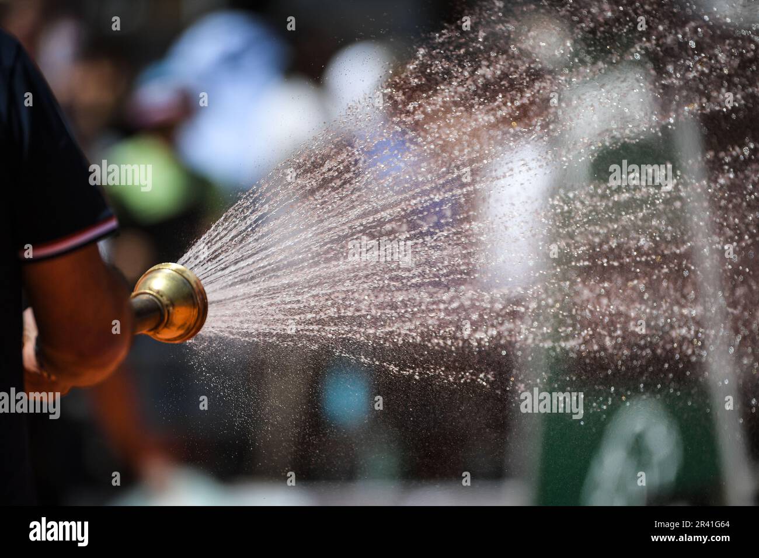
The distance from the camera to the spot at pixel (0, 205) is 39.3 inches.
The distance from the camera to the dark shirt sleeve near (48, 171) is 39.1 inches.
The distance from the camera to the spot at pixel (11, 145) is 38.9 inches.
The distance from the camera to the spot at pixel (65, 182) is 39.4 inches.
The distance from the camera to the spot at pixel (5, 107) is 38.6 inches.
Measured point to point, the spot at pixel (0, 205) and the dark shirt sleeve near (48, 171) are 2.3 inches apart.
